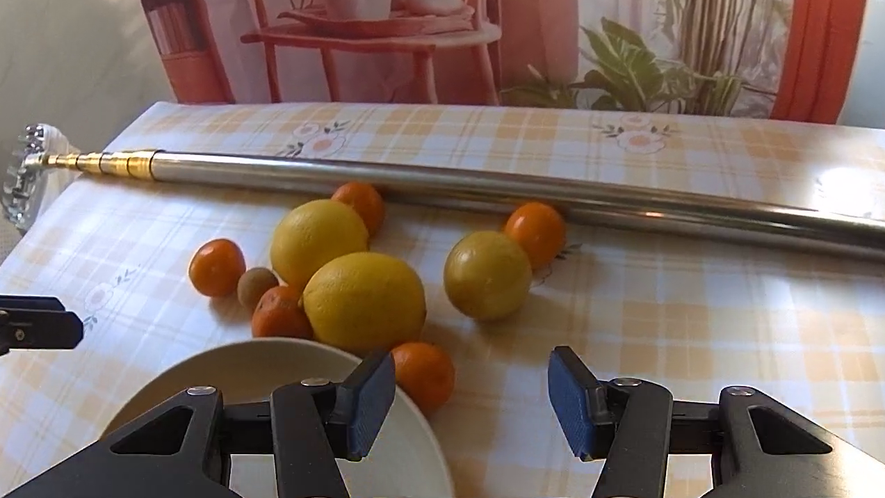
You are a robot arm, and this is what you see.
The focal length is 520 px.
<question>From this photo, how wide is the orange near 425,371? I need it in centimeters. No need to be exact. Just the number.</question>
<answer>3</answer>
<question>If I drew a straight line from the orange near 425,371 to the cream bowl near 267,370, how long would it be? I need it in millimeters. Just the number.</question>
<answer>89</answer>
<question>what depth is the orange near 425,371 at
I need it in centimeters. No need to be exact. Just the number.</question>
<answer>23</answer>
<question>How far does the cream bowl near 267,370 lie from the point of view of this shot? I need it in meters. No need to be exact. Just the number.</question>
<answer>0.25</answer>
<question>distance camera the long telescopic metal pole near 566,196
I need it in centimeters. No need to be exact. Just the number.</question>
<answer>32</answer>
